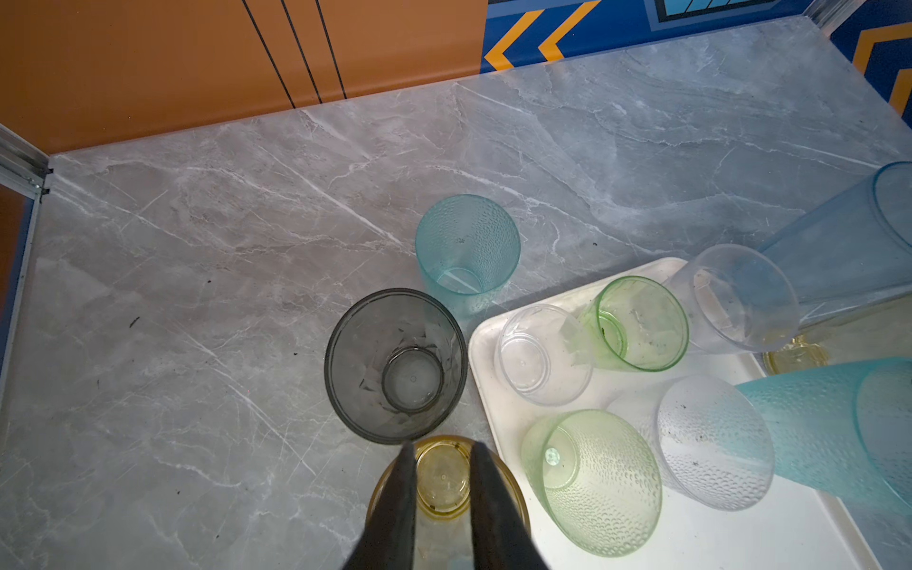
To move the tray @ x=796, y=531 away from the middle of the image, do I slide it right or left?
right
Should the operator aim the camera further right or left to frame the tray @ x=796, y=531 in the middle?
right
